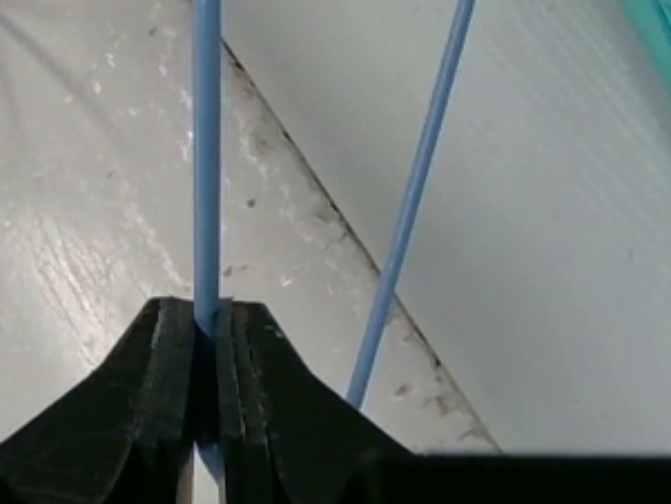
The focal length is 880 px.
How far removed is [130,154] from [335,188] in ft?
0.395

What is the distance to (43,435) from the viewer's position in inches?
3.27

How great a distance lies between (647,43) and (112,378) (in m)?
0.273

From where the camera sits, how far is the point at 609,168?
34.5 cm

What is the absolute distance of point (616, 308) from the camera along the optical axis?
349 mm

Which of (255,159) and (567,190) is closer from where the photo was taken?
(567,190)

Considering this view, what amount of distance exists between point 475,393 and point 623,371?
0.191 ft

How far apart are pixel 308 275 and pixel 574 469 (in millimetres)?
373

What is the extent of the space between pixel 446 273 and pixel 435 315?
0.061 ft

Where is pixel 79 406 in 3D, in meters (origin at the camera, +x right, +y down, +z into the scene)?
(-0.027, 0.016, 0.090)

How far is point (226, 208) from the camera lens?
1.395 feet

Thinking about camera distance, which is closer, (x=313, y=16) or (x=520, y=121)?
(x=520, y=121)

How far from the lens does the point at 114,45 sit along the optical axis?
450mm

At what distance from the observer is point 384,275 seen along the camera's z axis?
38.6 cm

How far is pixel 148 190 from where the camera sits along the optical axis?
44.6 cm

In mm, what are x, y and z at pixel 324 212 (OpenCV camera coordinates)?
(-6, -18, 401)

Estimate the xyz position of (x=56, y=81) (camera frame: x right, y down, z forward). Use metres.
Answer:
(-0.155, -0.095, 0.471)

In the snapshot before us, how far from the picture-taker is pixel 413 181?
14.83 inches

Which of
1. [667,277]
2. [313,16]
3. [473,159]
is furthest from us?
[313,16]

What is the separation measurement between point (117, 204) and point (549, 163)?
0.731 feet

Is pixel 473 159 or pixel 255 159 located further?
pixel 255 159

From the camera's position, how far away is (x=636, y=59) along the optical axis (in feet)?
1.107

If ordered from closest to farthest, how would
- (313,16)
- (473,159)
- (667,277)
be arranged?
(667,277), (473,159), (313,16)
